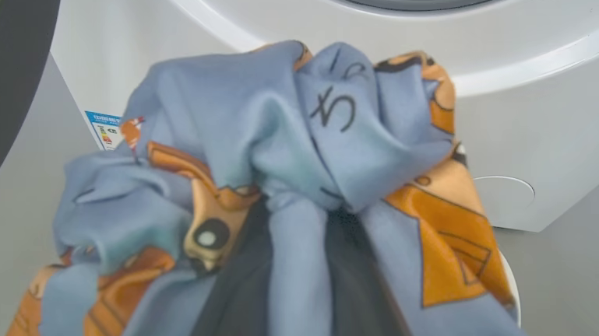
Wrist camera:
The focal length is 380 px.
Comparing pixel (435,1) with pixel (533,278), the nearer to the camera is pixel (435,1).
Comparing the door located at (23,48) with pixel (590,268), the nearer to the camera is the door located at (23,48).
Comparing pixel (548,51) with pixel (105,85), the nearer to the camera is pixel (548,51).
